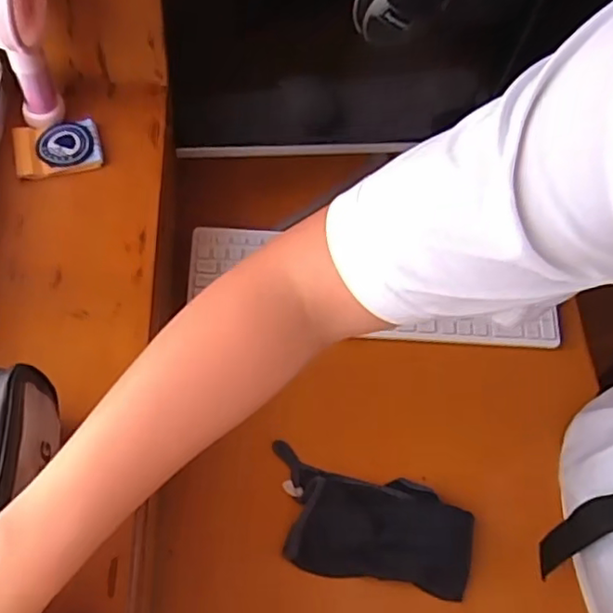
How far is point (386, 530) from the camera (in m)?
0.602
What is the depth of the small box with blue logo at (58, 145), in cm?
65.5
